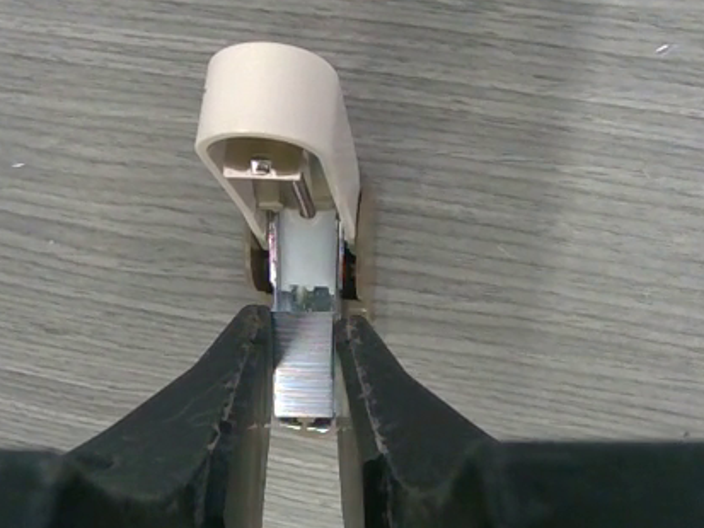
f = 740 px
depth of the point at (108, 79)
Report lengths in metres.
=> 0.181 meters.
Need the closer of the point at (331, 12) and the point at (51, 297) to the camera.
=> The point at (331, 12) is nearer.
Along the viewing direction, how far away is the point at (144, 7)? Report lengths in metres.
=> It's about 0.176 meters away.
camera to the point at (466, 351) distance pls
Report lengths in metres.
=> Its depth is about 0.187 meters.
Are the camera and the point at (452, 166) separated by more than 0.1 meters? True or false?
=> True
Estimate the camera's range to the point at (33, 426). Report lengths in metres.
=> Estimated at 0.207 meters.
Distance from the point at (452, 166) to the point at (51, 297)? Report lengths in metres.
=> About 0.112 meters, straight-line.
